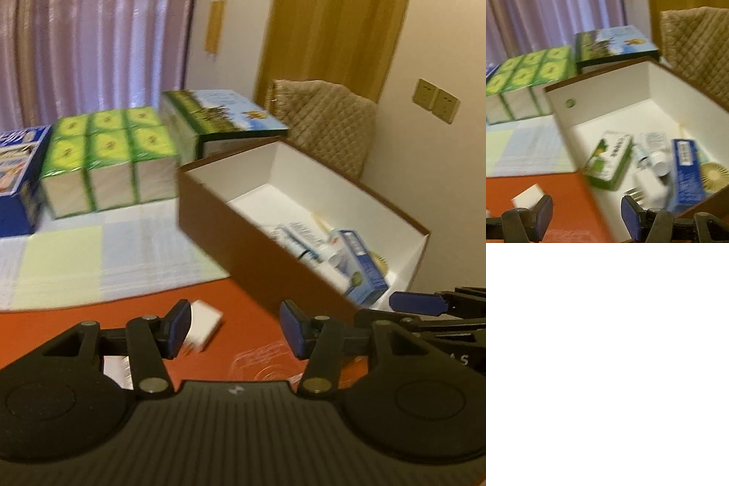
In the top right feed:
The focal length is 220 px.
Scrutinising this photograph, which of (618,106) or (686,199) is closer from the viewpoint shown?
(686,199)

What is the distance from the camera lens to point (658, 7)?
620 mm

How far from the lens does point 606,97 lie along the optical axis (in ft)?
1.61

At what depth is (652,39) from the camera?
0.69 metres

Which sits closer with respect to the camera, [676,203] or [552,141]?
[676,203]

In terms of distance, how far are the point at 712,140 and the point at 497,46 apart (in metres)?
1.60

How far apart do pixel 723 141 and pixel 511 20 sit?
1510 mm

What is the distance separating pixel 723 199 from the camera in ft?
0.71

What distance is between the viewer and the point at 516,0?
1235 mm

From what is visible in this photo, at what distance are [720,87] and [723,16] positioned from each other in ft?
0.81

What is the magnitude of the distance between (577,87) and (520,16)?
121.4cm

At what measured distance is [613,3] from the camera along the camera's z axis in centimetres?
132.3

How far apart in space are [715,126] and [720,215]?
0.491 ft

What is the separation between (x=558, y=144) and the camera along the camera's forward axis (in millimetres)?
458

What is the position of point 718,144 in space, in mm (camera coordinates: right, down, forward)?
(195, 34, 348)

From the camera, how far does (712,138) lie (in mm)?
362

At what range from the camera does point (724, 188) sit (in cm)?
19.8

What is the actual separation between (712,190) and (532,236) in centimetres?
27.7

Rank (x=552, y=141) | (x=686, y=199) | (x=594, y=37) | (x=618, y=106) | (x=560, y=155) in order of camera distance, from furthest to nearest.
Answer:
(x=594, y=37) > (x=618, y=106) > (x=552, y=141) > (x=560, y=155) > (x=686, y=199)

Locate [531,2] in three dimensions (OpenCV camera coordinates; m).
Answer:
(-0.492, -0.833, 1.290)

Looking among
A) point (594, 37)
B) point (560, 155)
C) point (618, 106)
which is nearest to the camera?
point (560, 155)

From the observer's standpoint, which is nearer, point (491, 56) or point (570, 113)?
point (570, 113)

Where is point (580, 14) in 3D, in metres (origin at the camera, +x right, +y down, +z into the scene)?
(-0.166, -0.716, 1.337)
